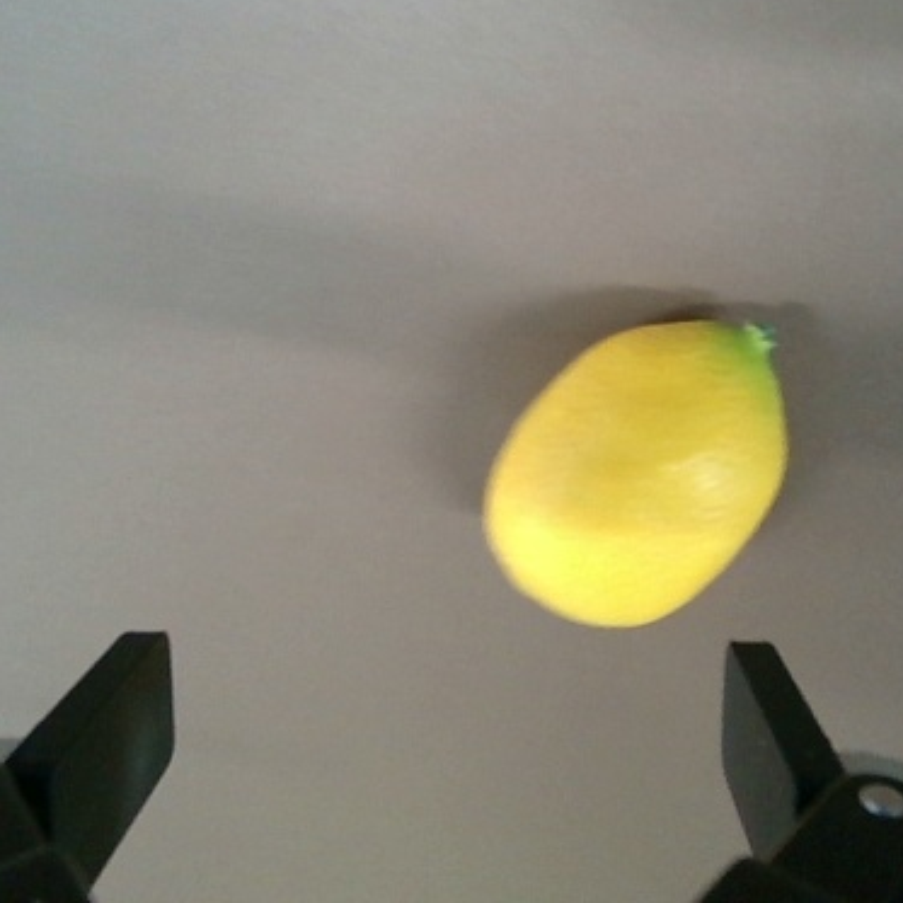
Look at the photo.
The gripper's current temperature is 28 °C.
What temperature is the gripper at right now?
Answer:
The gripper is at 28 °C.
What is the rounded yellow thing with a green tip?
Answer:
A lemon
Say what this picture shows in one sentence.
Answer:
A yellow lemon with a green tip lies on a plain grey surface in front of two dark gripper fingers.
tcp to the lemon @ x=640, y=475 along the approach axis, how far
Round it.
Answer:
5 cm.
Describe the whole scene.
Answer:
A single lemon rests on a plain greyish surface, right of centre, with soft shadows around it. Two dark gripper fingers reach in from the bottom left and bottom right corners, and they are open and not touching the lemon.
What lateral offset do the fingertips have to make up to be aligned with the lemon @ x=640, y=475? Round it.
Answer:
4 cm right.
